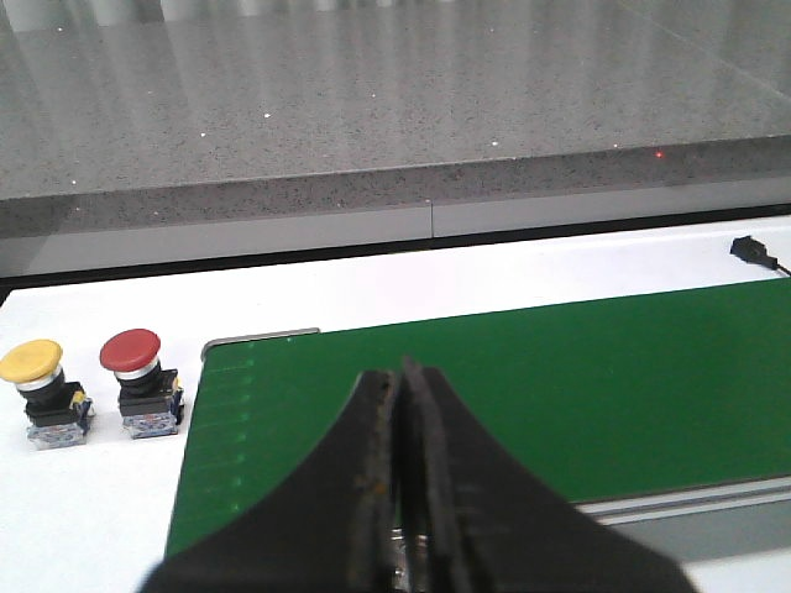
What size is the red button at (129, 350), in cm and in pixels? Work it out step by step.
Physical size: about 3.7 cm
Opposite edges: (101, 350), (158, 350)
Size in pixels = 158 - 101 = 57 px
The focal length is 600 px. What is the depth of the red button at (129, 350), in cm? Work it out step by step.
Distance = focal length * physical size / size in pixels = 600 * 3.7 / 57 = 38.9 cm
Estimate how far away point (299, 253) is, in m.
0.614
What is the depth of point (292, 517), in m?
0.066
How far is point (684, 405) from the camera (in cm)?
34.7
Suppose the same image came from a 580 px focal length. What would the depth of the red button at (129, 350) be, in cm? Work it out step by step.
Distance = focal length * physical size / size in pixels = 580 * 3.7 / 57 = 37.6 cm
